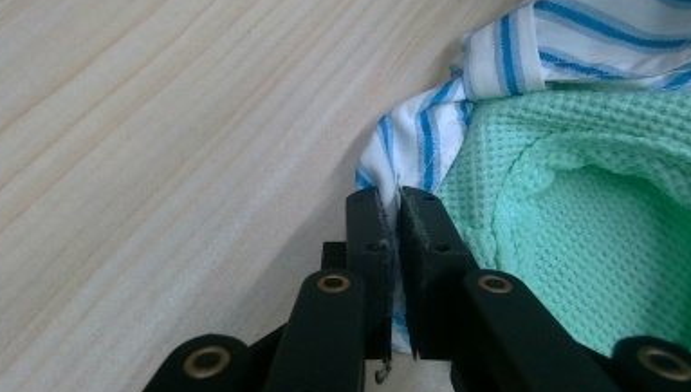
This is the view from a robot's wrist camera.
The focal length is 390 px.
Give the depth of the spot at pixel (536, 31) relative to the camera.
Roughly 115 mm.
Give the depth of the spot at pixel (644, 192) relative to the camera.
Roughly 104 mm.
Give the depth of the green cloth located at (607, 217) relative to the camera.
Roughly 103 mm.
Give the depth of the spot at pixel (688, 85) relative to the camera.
Roughly 110 mm.
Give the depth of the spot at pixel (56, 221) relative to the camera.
Roughly 115 mm.
